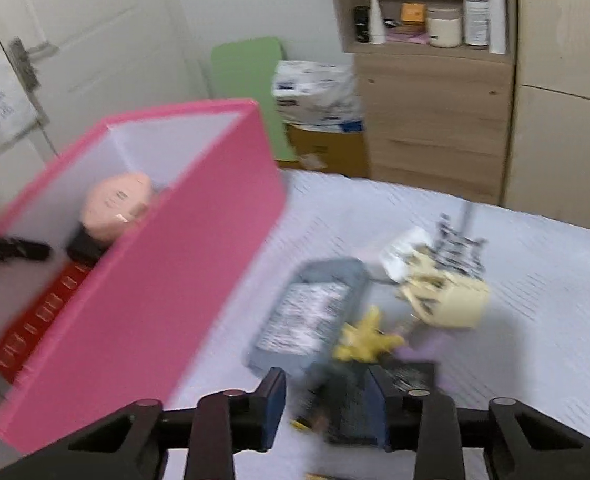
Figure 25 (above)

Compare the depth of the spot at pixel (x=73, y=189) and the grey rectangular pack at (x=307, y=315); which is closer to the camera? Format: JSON {"result": "grey rectangular pack at (x=307, y=315)"}
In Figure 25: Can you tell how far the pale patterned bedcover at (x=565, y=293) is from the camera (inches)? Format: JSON {"result_in": 9.2}
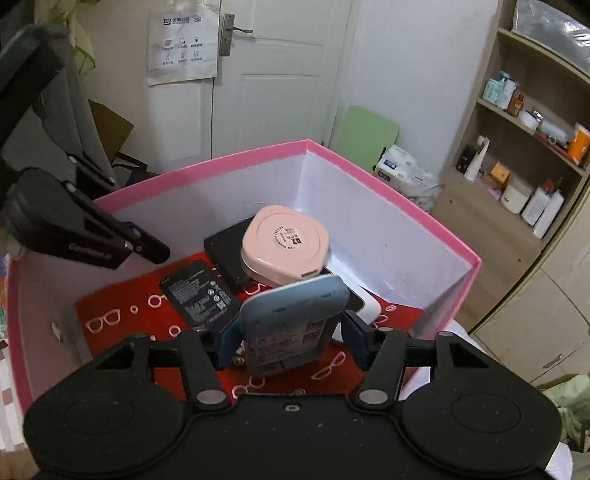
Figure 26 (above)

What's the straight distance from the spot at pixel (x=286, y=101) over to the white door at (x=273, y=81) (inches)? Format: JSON {"result_in": 6.2}
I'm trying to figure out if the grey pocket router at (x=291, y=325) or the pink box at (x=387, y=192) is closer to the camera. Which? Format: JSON {"result": "grey pocket router"}
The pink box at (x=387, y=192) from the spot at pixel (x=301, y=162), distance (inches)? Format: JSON {"result_in": 4.0}
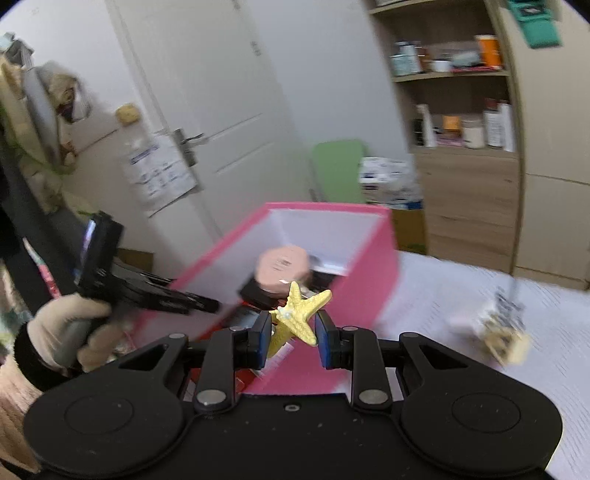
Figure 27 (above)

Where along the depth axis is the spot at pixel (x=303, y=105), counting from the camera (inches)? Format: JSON {"result_in": 62.5}
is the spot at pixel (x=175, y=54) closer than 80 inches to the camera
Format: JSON {"result": true}
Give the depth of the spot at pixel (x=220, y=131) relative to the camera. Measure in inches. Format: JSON {"result_in": 53.6}
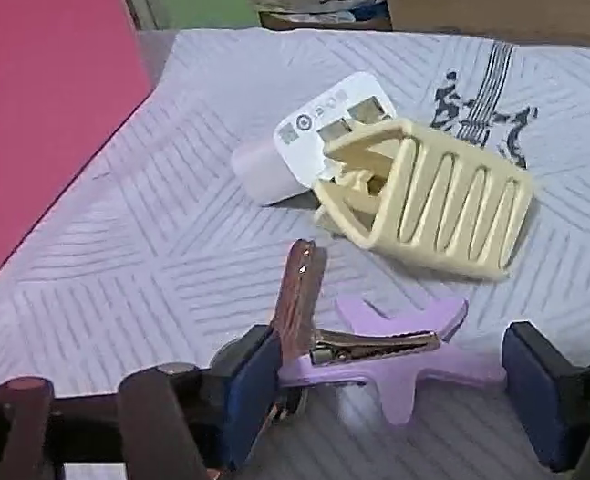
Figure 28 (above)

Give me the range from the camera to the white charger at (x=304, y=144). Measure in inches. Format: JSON {"result_in": 7.9}
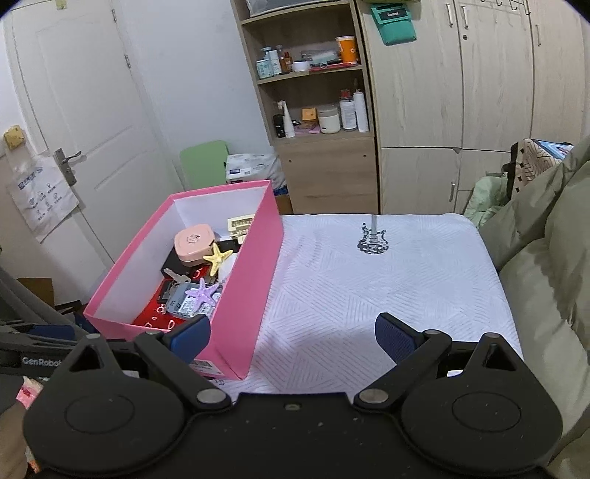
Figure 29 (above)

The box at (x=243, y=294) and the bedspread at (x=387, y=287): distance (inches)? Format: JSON {"result_in": 7.6}
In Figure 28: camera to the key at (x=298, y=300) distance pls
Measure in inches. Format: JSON {"result_in": 6.8}
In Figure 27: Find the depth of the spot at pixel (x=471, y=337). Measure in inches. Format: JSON {"result_in": 9.2}
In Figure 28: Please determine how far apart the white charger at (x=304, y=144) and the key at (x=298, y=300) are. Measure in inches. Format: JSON {"result_in": 2.0}
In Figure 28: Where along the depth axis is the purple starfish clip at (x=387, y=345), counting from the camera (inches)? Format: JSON {"result_in": 6.6}
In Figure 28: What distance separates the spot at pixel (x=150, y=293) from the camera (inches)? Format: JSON {"result_in": 8.5}
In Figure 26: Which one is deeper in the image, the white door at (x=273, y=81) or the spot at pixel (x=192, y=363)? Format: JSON {"result": "white door at (x=273, y=81)"}
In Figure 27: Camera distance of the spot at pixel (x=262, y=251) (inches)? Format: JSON {"result_in": 17.1}
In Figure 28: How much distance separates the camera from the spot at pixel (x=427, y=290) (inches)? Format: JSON {"result_in": 7.3}
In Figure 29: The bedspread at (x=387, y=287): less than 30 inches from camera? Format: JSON {"result": true}
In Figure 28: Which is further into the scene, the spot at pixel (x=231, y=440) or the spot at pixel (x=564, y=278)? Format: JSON {"result": "spot at pixel (x=564, y=278)"}
